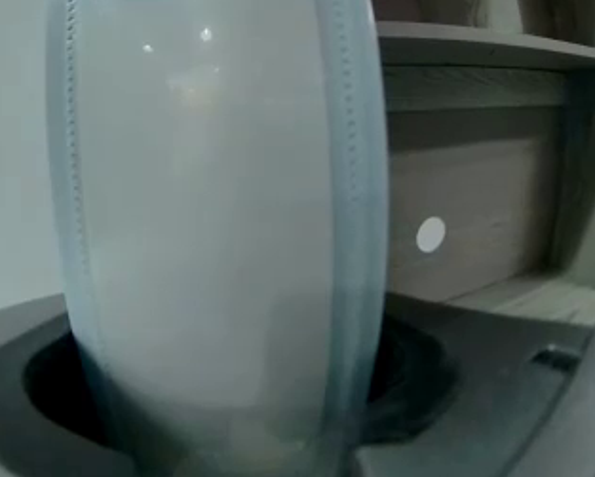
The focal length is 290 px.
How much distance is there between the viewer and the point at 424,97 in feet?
1.05

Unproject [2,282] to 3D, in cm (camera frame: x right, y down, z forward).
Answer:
(-43.4, 10.7, 31.0)

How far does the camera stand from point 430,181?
1.257 ft

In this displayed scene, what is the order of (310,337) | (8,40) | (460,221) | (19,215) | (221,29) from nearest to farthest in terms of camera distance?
1. (221,29)
2. (310,337)
3. (8,40)
4. (19,215)
5. (460,221)

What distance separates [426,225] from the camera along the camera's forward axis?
1.334 feet

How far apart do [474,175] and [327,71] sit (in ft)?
1.42

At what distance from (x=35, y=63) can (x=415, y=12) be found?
49.6 centimetres

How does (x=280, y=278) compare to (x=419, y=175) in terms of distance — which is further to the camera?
(x=419, y=175)

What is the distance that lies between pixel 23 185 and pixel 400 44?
1.503ft

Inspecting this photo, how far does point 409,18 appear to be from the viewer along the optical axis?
0.968ft

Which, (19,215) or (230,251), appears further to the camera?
(19,215)

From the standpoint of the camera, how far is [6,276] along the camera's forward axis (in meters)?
0.31

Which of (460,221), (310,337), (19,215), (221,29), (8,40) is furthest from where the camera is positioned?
(460,221)

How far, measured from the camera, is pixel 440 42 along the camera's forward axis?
19.4 centimetres

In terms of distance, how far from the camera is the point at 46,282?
12.73 inches

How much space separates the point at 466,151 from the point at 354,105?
409mm

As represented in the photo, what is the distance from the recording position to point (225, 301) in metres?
0.06

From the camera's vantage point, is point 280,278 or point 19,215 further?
point 19,215

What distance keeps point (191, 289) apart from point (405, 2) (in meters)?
0.41

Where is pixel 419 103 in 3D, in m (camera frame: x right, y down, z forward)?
(0.153, -0.150, 0.324)

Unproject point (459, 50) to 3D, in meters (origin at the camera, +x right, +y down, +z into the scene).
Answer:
(0.160, -0.156, 0.225)

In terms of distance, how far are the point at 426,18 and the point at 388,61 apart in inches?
3.97

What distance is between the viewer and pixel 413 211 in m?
0.39
